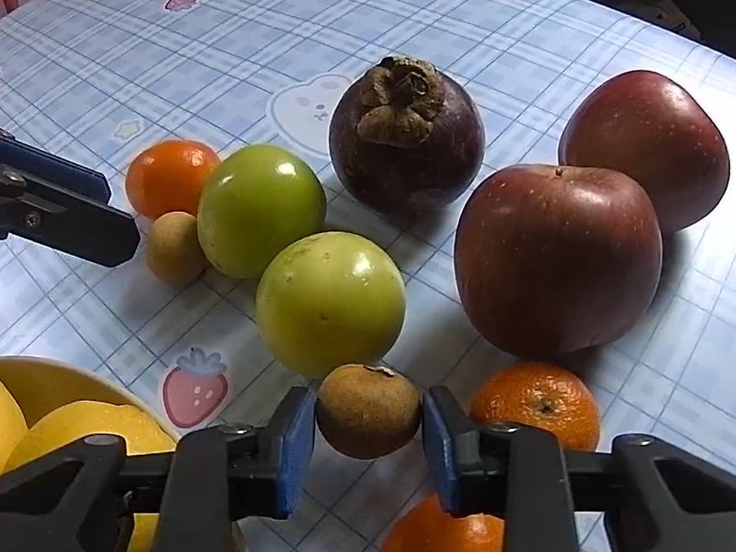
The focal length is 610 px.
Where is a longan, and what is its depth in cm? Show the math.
Position in the image: (368, 409)
Edge pixels: (363, 460), (371, 366)
Size in pixels = sqrt((371 - 363)**2 + (460 - 366)**2) = 94 px
Real size ~ 2.2 cm
Depth = focal length * real size / size in pixels = 610 * 2.2 / 94 = 14.3 cm
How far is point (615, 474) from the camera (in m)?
0.085
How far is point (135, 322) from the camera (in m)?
0.226
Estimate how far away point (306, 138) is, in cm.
28.5
